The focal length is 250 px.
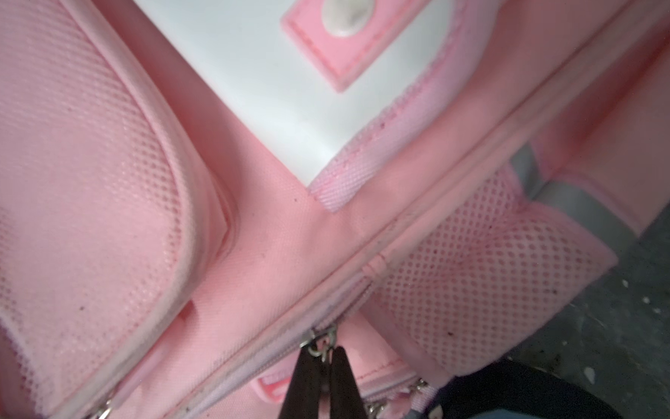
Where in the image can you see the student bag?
(250,241)

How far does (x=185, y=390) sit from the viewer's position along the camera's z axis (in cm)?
9.1

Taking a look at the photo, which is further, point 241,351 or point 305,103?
point 241,351

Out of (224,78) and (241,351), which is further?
(241,351)

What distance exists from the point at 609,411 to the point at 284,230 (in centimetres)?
18.4

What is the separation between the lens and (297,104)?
61mm

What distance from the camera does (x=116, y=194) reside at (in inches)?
2.49

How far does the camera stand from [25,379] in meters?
0.068

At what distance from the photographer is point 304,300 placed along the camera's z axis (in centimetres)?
8.2

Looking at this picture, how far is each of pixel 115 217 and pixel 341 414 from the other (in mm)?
74

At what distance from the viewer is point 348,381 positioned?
0.072m

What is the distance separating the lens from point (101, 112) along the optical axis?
62 millimetres

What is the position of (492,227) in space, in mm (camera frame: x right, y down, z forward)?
(55, 6, 91)

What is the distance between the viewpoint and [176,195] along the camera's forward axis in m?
0.061

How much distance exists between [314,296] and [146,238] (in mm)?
49

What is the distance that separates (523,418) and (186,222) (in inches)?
6.00

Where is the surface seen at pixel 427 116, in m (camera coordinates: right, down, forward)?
(0.021, -0.020, 0.060)

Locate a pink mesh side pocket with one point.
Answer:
(485, 260)
